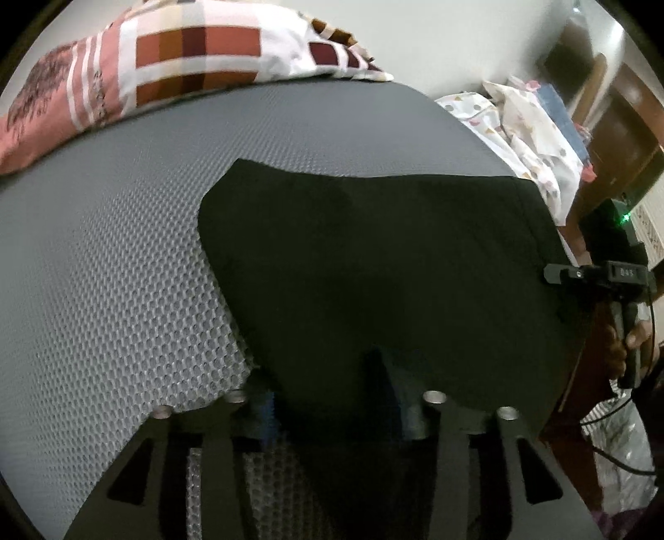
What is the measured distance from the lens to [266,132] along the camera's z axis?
22.6 centimetres

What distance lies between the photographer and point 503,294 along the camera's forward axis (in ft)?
0.560

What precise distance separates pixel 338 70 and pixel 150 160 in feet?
1.169

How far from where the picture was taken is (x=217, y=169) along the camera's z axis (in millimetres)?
185

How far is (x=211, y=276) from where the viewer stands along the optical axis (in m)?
0.141

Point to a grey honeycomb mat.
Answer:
(104, 270)

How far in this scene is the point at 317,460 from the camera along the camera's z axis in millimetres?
98

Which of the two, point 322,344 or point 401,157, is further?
point 401,157

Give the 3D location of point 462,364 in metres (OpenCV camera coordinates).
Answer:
(0.080, 0.052, 0.137)

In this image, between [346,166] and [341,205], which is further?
[346,166]

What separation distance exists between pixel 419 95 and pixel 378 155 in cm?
39.9

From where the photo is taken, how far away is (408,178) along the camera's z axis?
22.0 centimetres

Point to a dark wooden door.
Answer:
[623,125]

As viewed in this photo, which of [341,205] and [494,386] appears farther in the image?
[341,205]

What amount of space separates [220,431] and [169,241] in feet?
0.425

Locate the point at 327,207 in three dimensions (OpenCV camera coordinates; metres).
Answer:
(-0.004, -0.052, 0.177)

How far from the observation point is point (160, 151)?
181mm

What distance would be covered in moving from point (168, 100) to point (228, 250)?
10.42 inches

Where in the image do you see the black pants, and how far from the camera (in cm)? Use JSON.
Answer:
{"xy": [374, 258], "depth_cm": 15.9}

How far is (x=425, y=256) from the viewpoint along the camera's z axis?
17.1cm
